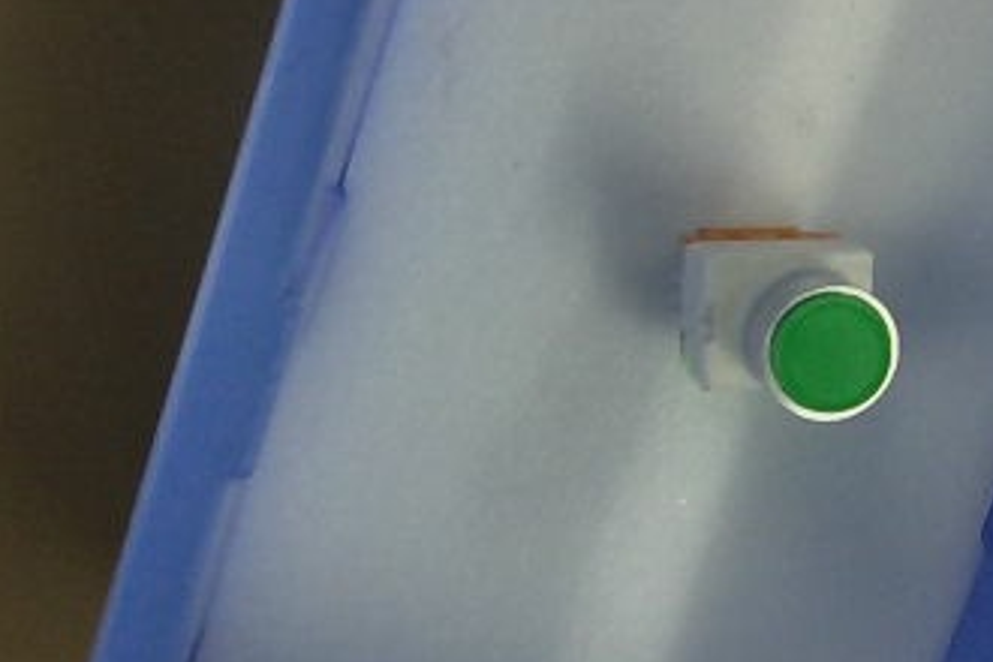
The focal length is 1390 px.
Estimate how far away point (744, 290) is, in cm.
34.8
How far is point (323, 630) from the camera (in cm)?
38.6
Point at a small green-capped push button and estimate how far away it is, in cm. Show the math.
Location: (807, 335)
Endpoints: (765, 353), (898, 353)
Size in pixels = 898 - 765 = 133 px
Physical size ≈ 3.2 cm
Depth = focal length · physical size / size in pixels = 1390 · 3.2 / 133 = 33.4 cm
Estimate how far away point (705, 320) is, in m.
0.350
